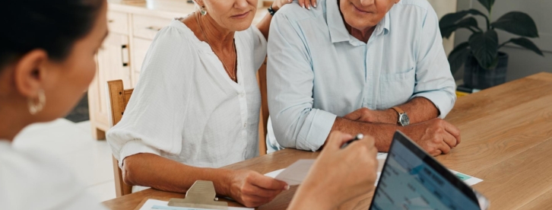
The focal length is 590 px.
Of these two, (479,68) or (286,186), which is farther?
(479,68)

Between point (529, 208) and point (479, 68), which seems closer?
point (529, 208)

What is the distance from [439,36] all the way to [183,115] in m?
0.94

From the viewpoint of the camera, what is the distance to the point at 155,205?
49.9 inches

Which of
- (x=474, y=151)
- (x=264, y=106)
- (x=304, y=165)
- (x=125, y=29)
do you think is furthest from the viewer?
(x=125, y=29)

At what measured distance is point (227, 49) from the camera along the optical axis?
1696mm

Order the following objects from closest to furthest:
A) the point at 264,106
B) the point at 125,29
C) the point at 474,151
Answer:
the point at 474,151 → the point at 264,106 → the point at 125,29

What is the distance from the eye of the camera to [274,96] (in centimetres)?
176

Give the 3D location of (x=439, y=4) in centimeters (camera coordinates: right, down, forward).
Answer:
(105, -64, 377)

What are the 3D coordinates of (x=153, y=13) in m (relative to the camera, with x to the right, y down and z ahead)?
(-0.69, -0.51, 3.34)

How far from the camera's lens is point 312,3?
191 cm

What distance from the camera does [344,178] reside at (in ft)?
2.92

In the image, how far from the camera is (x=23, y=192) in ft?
2.10

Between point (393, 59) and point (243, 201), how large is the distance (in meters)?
0.86

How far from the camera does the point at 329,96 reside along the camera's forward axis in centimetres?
188

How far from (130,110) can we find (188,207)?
32cm

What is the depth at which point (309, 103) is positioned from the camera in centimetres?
176

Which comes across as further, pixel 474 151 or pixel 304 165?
pixel 474 151

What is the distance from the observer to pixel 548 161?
1.53 meters

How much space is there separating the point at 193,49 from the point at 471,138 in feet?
2.77

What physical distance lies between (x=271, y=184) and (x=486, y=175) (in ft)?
1.88

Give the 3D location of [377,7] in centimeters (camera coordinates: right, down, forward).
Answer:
(31, -30, 178)

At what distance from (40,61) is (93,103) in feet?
11.6
